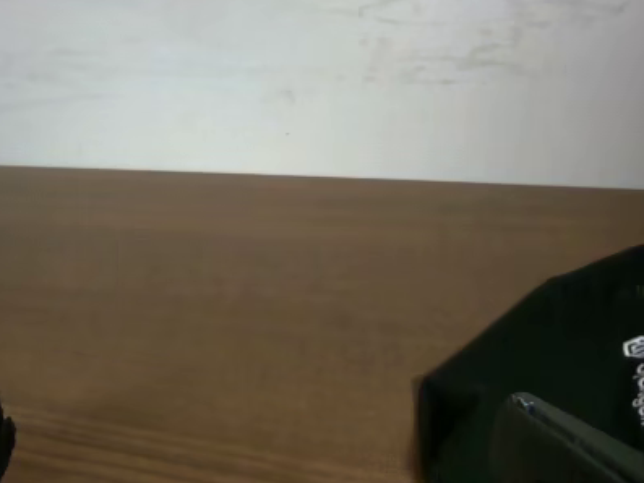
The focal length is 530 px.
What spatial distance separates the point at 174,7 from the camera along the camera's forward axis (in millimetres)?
543

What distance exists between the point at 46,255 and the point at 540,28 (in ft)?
1.729

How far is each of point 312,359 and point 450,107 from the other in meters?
0.348

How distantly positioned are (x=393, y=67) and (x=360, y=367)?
0.343m

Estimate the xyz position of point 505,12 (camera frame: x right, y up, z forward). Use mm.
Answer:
(178, 226, 536)

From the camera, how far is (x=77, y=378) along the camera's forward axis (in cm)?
33.2

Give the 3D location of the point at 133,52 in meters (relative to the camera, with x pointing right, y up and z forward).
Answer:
(-0.214, 0.215, 0.569)

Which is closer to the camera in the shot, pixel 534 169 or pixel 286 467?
pixel 286 467

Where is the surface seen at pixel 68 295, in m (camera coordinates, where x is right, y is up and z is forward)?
(-0.207, -0.045, 0.409)

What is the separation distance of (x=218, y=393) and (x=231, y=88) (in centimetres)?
37.4

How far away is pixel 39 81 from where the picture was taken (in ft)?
1.935

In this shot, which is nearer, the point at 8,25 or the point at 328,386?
the point at 328,386

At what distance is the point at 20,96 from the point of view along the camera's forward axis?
60.0 cm

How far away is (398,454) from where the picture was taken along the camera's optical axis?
0.983 feet

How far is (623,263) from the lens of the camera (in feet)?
1.517

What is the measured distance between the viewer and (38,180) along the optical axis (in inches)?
23.80

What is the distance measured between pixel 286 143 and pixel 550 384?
0.383 meters

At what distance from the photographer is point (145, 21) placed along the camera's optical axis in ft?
1.809

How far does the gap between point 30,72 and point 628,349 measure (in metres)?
0.648

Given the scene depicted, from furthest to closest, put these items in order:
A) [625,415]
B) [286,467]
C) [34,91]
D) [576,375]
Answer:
1. [34,91]
2. [576,375]
3. [625,415]
4. [286,467]

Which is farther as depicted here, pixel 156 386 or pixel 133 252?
pixel 133 252

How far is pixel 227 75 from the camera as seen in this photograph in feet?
1.895

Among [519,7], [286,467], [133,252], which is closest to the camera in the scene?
[286,467]
